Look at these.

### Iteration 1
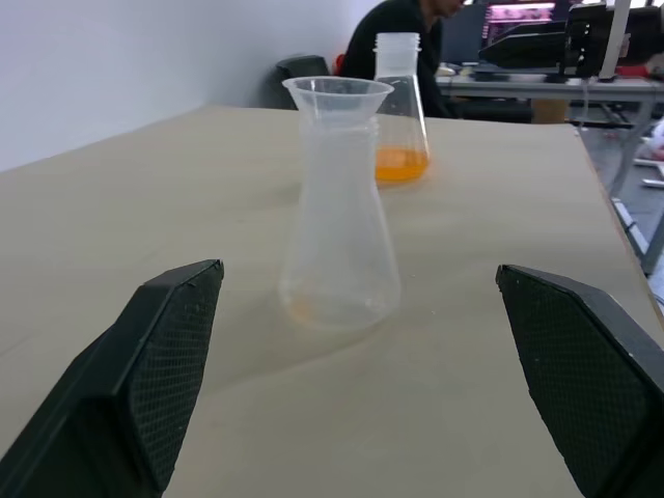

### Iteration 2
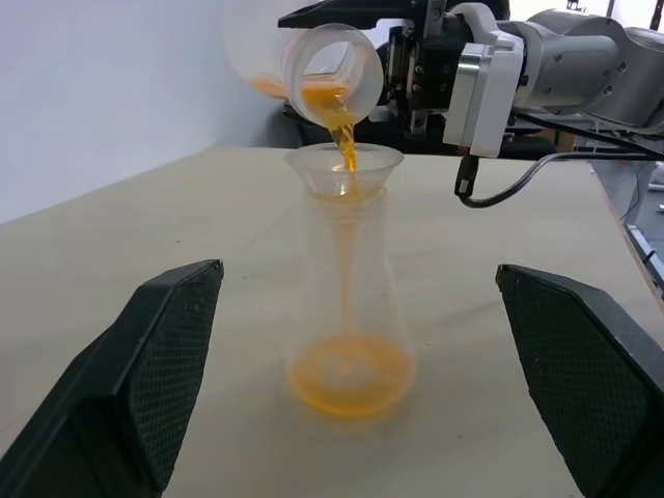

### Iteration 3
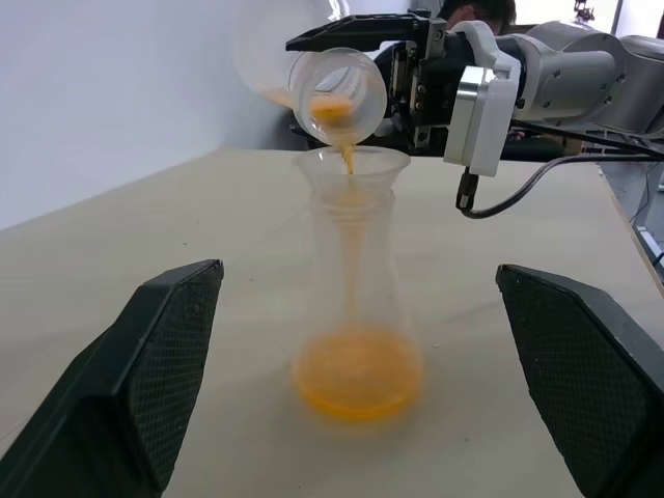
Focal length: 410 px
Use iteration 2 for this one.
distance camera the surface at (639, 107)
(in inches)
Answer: 10.2 in from the camera.
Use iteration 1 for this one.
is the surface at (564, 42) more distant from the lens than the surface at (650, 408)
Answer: Yes.

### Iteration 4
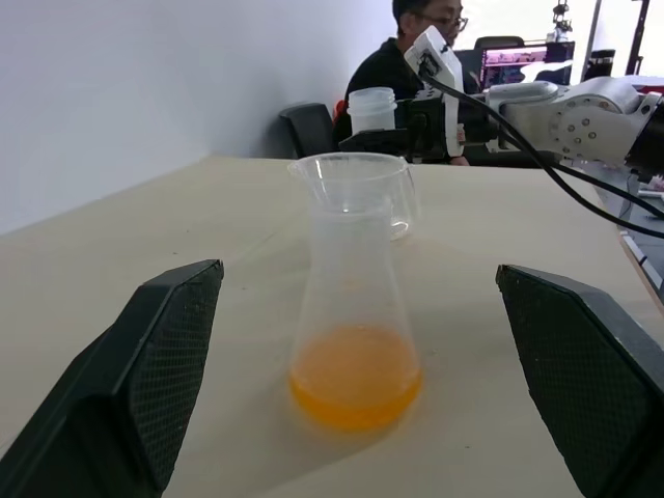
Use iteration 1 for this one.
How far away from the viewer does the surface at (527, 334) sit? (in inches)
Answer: 3.5 in, roughly.
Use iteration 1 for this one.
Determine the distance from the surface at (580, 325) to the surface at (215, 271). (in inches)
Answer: Roughly 3.0 in in a straight line.
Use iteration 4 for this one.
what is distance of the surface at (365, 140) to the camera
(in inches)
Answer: Approximately 15.5 in.
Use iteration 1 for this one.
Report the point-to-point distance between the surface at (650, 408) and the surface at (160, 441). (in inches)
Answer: Around 2.9 in.
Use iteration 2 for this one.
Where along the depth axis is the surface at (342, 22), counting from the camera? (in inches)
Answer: 8.1 in, roughly.
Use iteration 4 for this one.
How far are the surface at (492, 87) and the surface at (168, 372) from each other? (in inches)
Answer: Estimated: 14.9 in.
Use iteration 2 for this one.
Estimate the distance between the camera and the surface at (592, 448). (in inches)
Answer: The camera is 2.6 in from the surface at (592, 448).
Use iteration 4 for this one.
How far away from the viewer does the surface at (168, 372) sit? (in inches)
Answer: Somewhere near 2.7 in.
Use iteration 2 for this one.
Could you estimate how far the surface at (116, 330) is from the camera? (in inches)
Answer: Somewhere near 2.5 in.
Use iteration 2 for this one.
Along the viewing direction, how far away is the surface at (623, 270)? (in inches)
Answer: Maybe 15.7 in.
